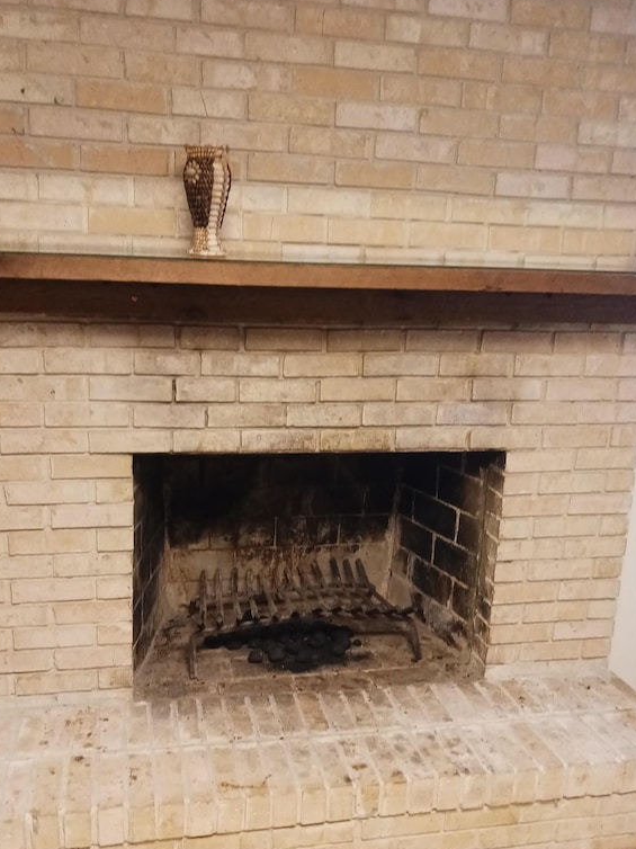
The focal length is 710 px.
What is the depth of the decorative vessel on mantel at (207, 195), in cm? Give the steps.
Opposite edges: (207, 146), (207, 257)
Actual size ≈ 24.7 cm
Apparent size = 257 − 146 = 111 px
Distance from the camera = focal length × actual size ÷ apparent size = 710 × 24.7 ÷ 111 = 158.0 cm
